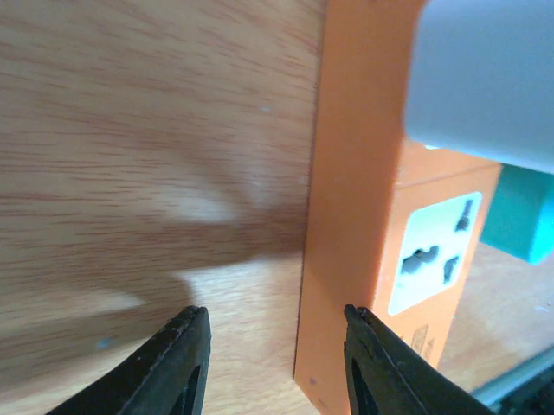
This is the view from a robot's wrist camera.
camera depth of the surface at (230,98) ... 0.082 m
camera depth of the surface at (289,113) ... 0.092 m
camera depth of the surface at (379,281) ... 0.089 m
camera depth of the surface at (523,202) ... 0.139 m
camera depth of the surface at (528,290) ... 0.268 m
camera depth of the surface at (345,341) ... 0.096 m
